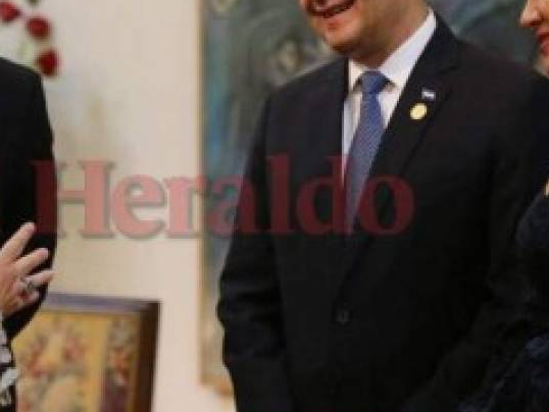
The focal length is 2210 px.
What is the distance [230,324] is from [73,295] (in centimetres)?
268

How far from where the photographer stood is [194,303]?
25.4ft

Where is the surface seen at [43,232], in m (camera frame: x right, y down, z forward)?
(-0.42, 0.05, 4.00)

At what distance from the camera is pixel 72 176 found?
8.17 meters

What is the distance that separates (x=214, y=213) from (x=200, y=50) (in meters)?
0.57

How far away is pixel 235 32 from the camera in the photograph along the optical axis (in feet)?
24.5

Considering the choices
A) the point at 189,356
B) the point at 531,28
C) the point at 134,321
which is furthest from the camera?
the point at 189,356

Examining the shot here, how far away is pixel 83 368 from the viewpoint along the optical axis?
254 inches

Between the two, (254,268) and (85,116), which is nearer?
(254,268)

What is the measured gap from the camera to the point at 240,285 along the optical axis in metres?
3.98

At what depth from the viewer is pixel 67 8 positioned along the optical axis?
320 inches

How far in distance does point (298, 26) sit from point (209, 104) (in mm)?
499

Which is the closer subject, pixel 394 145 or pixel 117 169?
pixel 394 145

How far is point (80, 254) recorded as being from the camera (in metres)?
8.20

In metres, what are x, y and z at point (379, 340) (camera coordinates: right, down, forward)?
(0.18, 0.23, 3.73)

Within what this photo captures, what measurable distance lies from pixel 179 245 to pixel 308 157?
394 centimetres

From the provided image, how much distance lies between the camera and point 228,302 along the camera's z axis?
399 centimetres

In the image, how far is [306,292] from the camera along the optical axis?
3833mm

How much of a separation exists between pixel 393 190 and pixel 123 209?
4.43m

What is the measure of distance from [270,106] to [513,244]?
611 millimetres

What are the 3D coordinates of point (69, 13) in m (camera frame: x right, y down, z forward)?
(-0.75, -0.71, 8.12)

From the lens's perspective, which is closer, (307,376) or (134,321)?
(307,376)

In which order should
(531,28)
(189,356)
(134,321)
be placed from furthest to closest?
(189,356) > (134,321) > (531,28)
